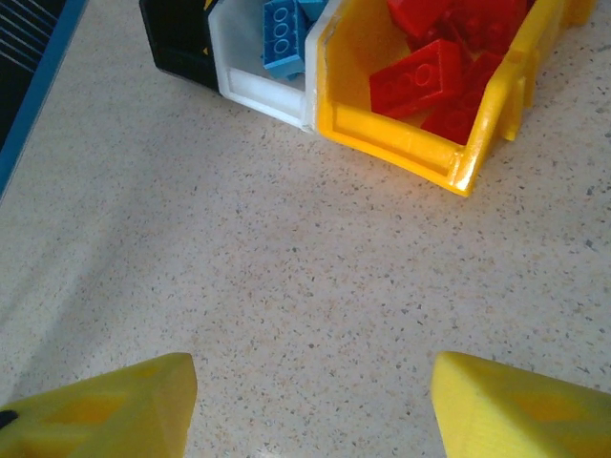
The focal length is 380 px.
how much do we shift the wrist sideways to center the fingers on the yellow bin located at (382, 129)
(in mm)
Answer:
right by 46
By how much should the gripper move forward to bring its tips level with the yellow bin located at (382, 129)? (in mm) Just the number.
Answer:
176
